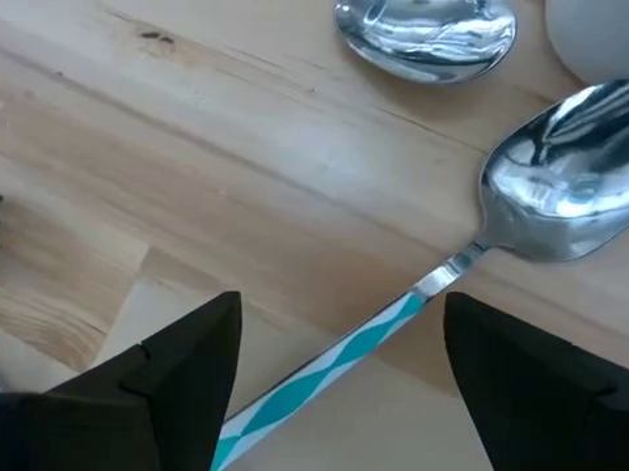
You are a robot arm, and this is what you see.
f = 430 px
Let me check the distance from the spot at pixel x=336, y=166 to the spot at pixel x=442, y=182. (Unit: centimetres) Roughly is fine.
~3 cm

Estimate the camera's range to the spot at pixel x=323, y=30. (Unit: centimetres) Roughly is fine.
~12 cm

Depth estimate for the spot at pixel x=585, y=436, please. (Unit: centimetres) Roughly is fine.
~6 cm

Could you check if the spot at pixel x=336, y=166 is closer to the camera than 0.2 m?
yes

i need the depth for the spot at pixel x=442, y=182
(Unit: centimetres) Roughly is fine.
~12 cm

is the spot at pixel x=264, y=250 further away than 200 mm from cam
no

